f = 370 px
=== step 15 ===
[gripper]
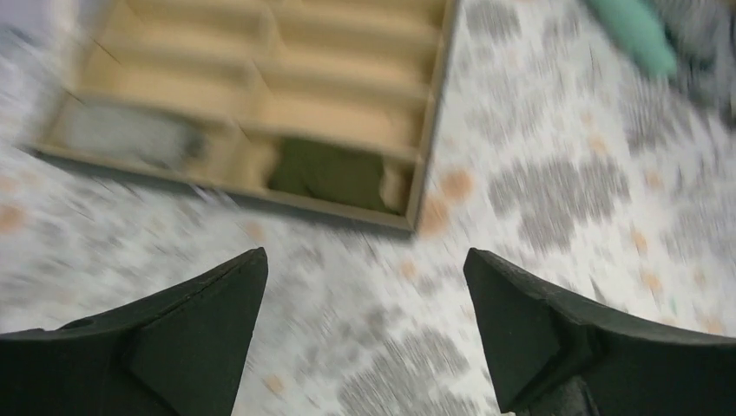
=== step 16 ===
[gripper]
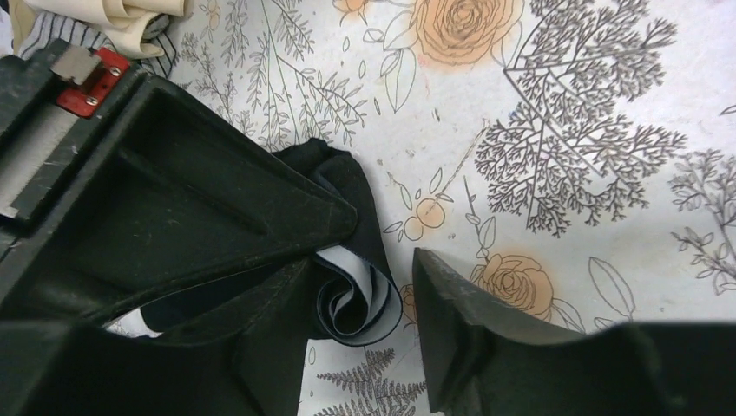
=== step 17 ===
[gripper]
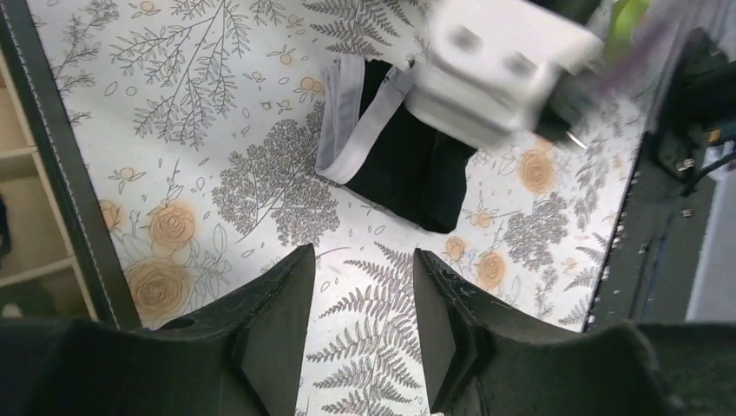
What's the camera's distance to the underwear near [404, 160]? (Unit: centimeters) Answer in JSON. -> {"result_cm": 28.3}
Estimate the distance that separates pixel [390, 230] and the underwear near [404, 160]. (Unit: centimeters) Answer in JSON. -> {"result_cm": 5.6}
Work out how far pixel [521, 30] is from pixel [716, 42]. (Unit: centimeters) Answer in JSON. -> {"result_cm": 54.3}
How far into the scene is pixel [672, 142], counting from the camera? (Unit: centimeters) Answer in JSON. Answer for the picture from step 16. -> {"result_cm": 10.9}
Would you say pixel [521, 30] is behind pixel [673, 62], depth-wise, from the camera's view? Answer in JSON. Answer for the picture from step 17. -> {"result": false}
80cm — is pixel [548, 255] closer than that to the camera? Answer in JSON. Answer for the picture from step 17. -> {"result": true}
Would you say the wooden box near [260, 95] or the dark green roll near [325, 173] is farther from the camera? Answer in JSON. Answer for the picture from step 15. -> {"result": "wooden box"}
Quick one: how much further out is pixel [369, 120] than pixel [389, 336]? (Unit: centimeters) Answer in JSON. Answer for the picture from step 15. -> {"result_cm": 5.0}
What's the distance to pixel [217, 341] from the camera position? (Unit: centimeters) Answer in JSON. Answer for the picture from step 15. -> {"result_cm": 10.5}
